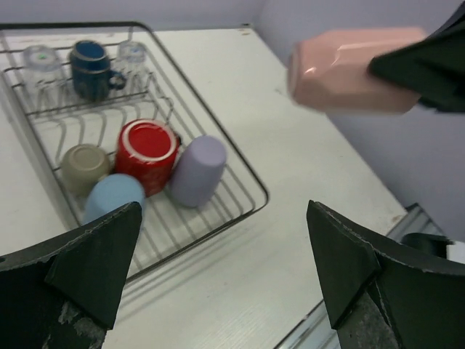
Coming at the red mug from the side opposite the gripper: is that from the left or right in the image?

left

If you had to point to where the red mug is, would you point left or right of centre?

left

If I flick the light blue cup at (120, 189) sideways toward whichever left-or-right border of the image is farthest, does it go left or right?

right

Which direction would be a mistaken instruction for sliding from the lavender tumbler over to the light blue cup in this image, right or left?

right

